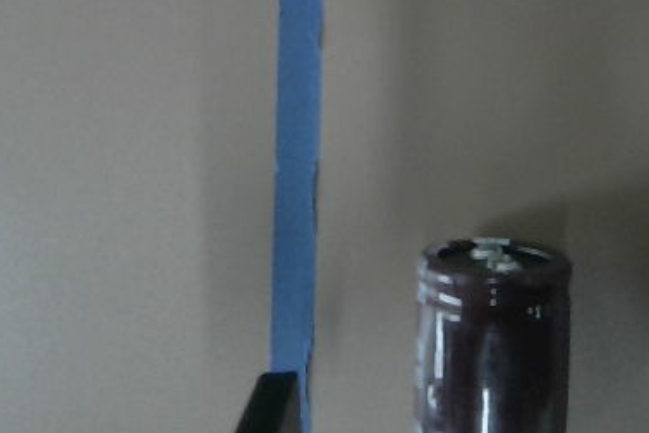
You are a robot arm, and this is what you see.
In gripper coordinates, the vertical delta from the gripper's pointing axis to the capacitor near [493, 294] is 1.0 inches up.
